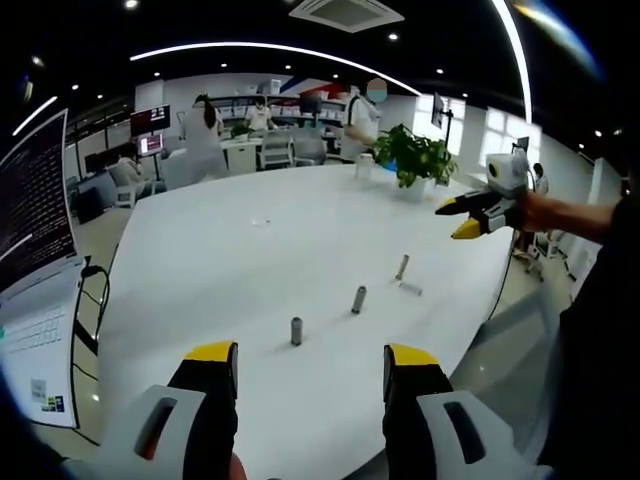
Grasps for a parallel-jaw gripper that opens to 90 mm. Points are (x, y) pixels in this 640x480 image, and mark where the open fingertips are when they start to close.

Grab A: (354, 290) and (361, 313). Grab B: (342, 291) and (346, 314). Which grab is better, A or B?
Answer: A

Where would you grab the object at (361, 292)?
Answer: [[343, 301], [373, 301]]

